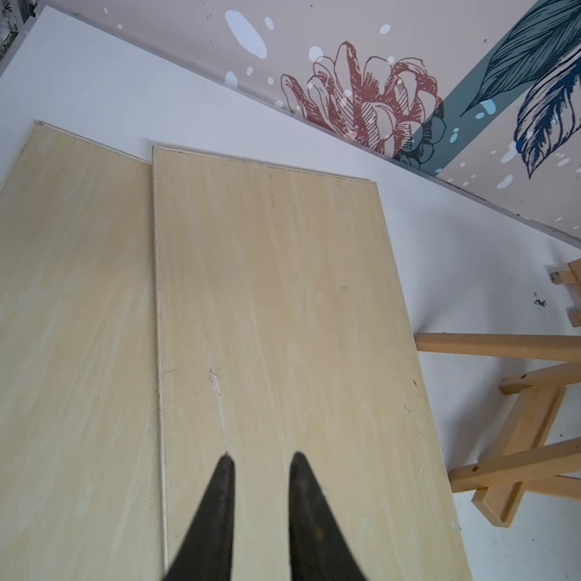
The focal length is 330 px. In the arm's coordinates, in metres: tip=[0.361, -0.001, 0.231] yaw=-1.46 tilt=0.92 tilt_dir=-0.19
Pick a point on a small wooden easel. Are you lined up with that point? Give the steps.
Small wooden easel: pixel (554, 345)
Spot straight below the gripper: (171, 444)
Gap right in the image ~ 0.301 m
Gap up in the image ~ 0.071 m
Image right, in the arm's axes = (cos(yaw), sin(yaw)) = (cos(-1.46), sin(-1.46)) = (0.111, -0.994)
Image up, in the arm's axes = (-sin(yaw), cos(yaw)) = (0.994, 0.111)
Move = gap right * image right + gap up * image up = 0.301 * (0.111, -0.994) + 0.071 * (0.994, 0.111) = (0.104, -0.291) m
Target = tip + move = (0.361, -0.001) + (0.104, -0.291) = (0.465, -0.292) m
Distance to move = sqrt(0.104**2 + (-0.291)**2) = 0.309 m
Lined up (within 0.02 m)? 0.309 >= 0.02, so no
